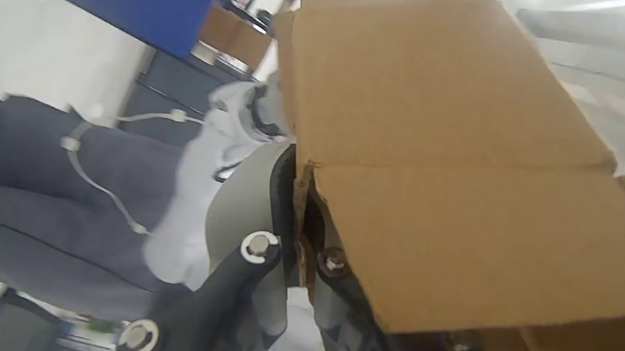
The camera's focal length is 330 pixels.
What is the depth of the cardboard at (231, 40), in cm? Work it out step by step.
Physical size ≈ 8.1 cm
Opposite edges: (225, 53), (243, 20)
Size in pixels = √((243 - 225)² + (53 - 20)²) = 38 px
Depth = focal length · physical size / size in pixels = 330 · 8.1 / 38 = 70.3 cm
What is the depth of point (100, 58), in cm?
279.4
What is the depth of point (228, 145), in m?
0.437
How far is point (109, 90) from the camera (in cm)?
338.6
